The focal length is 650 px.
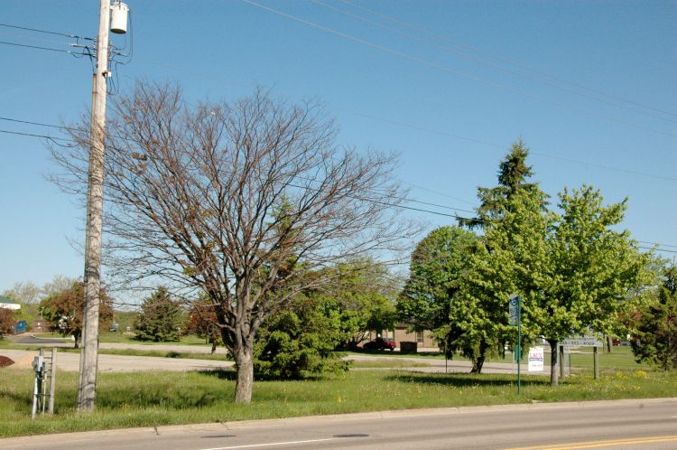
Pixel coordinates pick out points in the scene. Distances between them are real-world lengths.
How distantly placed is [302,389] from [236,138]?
36.5 feet

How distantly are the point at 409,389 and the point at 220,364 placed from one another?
20156 millimetres

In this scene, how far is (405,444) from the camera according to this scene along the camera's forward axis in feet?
37.5

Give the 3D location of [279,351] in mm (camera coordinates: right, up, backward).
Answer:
(-2851, -6117, -31469)

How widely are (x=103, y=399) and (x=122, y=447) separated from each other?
372 inches

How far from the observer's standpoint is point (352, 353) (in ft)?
226

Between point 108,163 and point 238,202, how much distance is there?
3333 millimetres

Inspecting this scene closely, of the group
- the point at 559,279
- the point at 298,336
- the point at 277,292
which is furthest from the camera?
the point at 298,336

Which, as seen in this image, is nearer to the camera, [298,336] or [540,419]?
[540,419]

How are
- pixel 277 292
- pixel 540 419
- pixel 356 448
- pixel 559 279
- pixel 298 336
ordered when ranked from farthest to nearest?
pixel 298 336 → pixel 559 279 → pixel 277 292 → pixel 540 419 → pixel 356 448

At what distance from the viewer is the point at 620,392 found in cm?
2139

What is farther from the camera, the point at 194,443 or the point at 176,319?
the point at 176,319

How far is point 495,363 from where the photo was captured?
182 feet

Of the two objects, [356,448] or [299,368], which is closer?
[356,448]

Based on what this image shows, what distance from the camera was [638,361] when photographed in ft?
126

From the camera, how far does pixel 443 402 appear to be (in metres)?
18.2

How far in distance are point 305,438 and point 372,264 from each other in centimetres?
641

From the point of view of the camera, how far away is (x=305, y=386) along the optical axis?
87.8 feet

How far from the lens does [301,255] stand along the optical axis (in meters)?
17.7

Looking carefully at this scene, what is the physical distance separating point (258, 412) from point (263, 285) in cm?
388

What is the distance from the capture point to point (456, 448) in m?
10.9

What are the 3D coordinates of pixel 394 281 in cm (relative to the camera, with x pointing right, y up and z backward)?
(154, -154, -1786)

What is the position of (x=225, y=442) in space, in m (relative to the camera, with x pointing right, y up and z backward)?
(-2.05, -3.92, -11.80)
